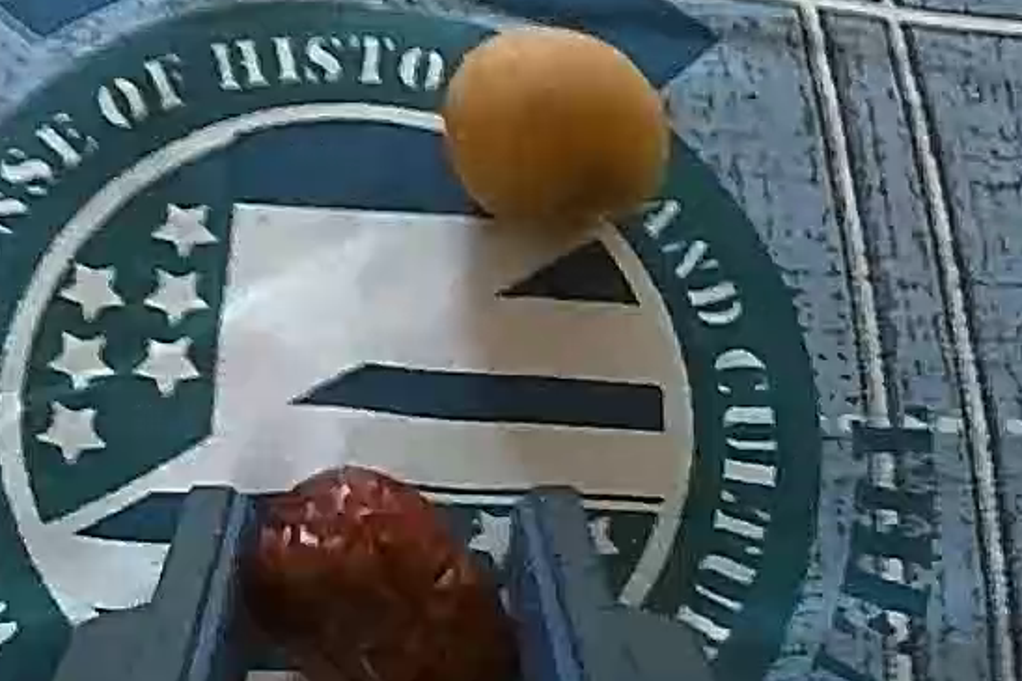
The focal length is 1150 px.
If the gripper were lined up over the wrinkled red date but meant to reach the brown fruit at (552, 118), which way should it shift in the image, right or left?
right
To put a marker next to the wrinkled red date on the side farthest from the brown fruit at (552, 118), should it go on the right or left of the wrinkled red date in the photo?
left
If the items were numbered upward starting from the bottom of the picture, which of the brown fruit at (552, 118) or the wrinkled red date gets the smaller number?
the wrinkled red date
